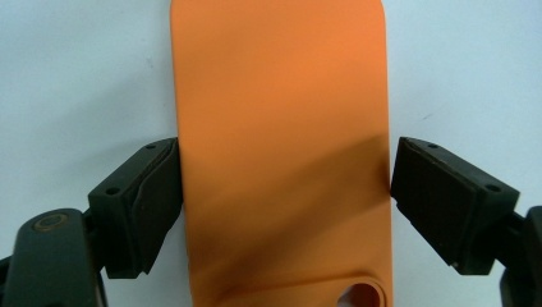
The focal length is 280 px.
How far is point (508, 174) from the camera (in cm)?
12.7
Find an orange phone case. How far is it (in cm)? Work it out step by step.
Position in the image: (281, 154)
Edges: (181, 156), (388, 150)
Span in the image = √((388 - 181)² + (156 - 150)²) = 207 px
Real span ≈ 6.7 cm
Depth = focal length · real span / span in the image = 280 · 6.7 / 207 = 9.1 cm
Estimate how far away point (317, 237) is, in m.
0.090
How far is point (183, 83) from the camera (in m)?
0.083
